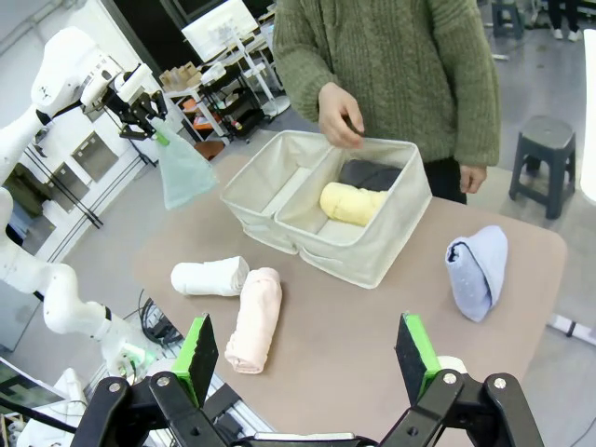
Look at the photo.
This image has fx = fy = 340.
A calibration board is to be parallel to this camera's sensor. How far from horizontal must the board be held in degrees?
roughly 49 degrees
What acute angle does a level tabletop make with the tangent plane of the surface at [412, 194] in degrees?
roughly 89 degrees
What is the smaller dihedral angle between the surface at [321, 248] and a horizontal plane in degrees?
roughly 89 degrees
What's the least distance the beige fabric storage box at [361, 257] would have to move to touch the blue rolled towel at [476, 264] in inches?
roughly 5.8 inches
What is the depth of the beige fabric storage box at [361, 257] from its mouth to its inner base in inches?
roughly 5.5 inches
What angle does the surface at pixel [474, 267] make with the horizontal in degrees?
roughly 77 degrees
